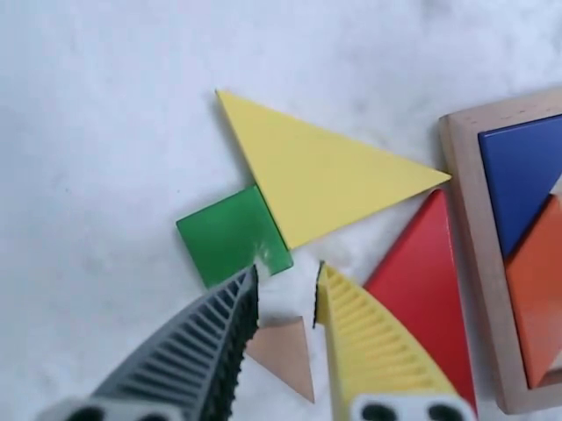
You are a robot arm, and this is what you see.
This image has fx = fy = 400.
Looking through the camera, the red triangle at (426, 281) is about 15.5 cm away.
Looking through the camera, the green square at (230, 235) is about 15.8 cm away.
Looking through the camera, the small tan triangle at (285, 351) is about 16.5 cm away.
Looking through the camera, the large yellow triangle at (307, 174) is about 15.6 cm away.
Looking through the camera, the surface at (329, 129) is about 16.1 cm away.
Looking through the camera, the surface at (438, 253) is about 15.4 cm away.
